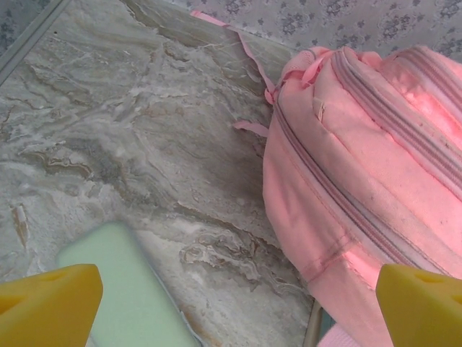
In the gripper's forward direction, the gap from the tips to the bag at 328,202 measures 11 cm.
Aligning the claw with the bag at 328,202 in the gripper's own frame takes 6 cm right and 3 cm down.
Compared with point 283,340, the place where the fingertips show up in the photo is higher.
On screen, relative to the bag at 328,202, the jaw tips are lower.
